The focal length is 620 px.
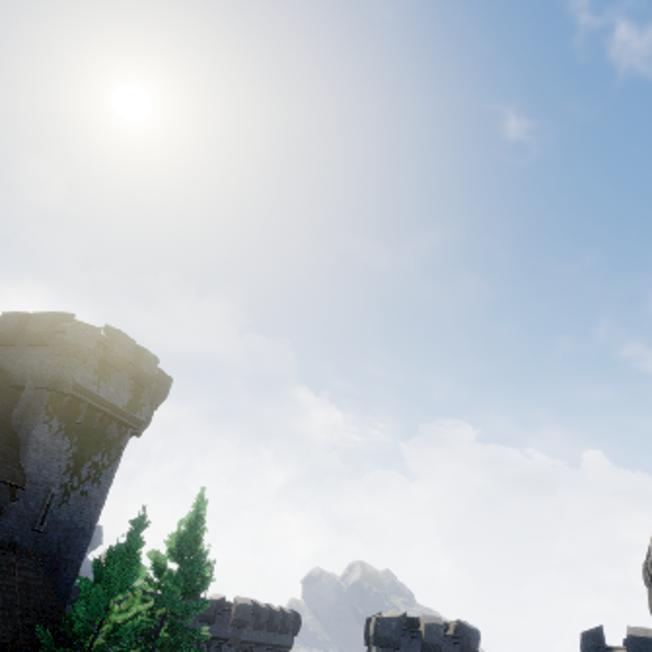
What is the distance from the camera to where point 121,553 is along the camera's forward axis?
28.8 m

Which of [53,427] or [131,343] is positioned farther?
[131,343]

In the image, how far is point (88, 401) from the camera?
35.0 m

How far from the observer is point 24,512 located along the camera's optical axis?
3233 cm

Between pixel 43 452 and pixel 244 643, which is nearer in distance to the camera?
pixel 43 452

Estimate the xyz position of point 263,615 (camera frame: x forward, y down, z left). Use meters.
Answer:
(55.94, 24.97, 4.71)

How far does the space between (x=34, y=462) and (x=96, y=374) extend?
5.06m

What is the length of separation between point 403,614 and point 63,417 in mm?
24380

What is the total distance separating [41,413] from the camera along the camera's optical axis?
33463mm

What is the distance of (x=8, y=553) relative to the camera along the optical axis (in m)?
29.8

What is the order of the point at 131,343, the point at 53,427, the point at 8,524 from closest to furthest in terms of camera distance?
the point at 8,524
the point at 53,427
the point at 131,343

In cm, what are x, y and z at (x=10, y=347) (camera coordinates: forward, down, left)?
(3604, 108, 1585)

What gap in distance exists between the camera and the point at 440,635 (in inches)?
1601

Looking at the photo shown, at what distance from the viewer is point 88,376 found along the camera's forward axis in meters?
34.9

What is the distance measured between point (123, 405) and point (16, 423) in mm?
5300

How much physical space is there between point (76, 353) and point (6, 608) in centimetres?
1176

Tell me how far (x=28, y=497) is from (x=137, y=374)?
318 inches

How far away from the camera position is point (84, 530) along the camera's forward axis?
35.5m

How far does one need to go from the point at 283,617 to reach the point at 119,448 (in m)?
30.9

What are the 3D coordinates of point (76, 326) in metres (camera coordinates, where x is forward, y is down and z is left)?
(34.57, -0.03, 12.17)

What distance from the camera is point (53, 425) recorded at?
33.8 m

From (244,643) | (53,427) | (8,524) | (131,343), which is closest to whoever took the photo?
(8,524)

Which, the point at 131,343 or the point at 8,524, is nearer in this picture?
the point at 8,524
